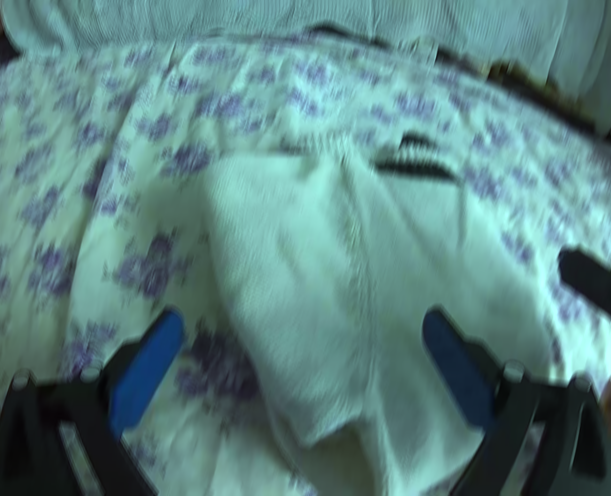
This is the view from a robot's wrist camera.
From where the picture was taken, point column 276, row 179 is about 15.9 cm away.
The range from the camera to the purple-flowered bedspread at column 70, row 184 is 18.7 cm.
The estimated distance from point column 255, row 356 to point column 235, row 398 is 3.3 cm.
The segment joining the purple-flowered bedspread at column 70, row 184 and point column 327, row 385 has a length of 25.2 cm.
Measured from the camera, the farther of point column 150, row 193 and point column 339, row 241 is point column 150, row 193.
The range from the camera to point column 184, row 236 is 17.2 cm.
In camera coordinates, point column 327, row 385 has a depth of 10.0 cm.
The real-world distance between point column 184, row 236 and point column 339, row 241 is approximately 9.7 cm.
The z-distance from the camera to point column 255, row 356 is 10.9 cm.
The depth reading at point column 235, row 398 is 12.1 cm.
